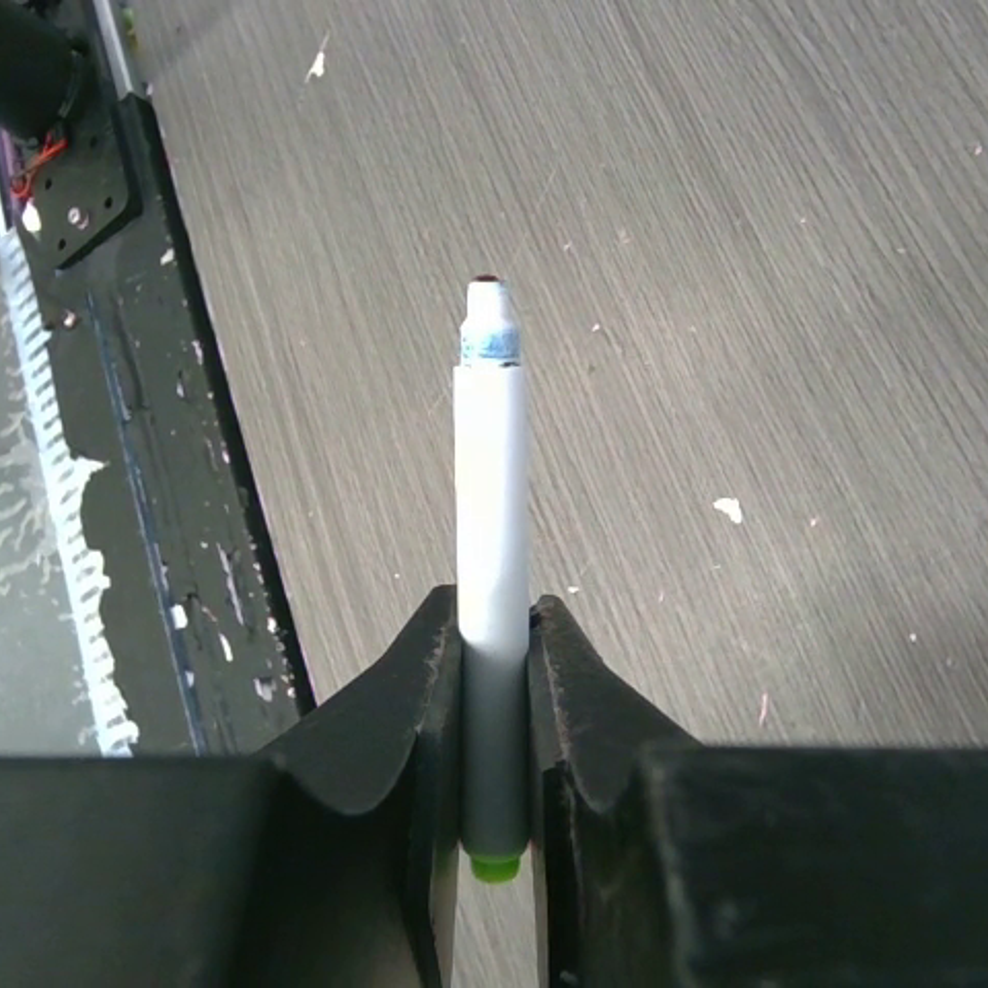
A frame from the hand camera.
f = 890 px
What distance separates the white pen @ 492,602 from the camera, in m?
0.113 meters
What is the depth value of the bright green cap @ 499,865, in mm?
115 millimeters
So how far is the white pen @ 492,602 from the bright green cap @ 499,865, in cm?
3.5 centimeters
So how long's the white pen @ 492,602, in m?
0.077 meters
